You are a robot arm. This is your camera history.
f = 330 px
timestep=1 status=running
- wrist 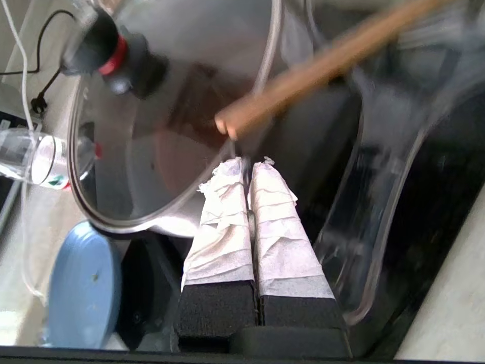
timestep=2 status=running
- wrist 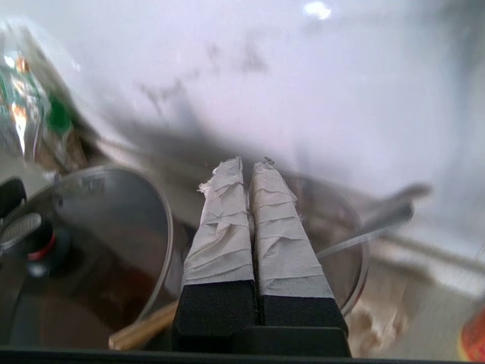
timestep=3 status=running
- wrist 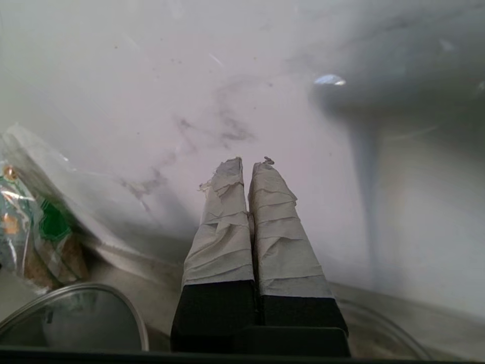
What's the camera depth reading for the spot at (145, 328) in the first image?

14.7 inches

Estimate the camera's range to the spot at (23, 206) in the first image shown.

28.1 inches

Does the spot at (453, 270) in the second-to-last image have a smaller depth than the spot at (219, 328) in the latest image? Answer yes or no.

no

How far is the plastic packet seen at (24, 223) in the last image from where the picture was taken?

17.2 inches

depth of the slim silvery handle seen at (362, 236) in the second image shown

11.9 inches

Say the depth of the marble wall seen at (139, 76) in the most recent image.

7.6 inches

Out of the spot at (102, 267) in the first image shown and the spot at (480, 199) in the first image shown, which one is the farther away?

the spot at (102, 267) in the first image shown

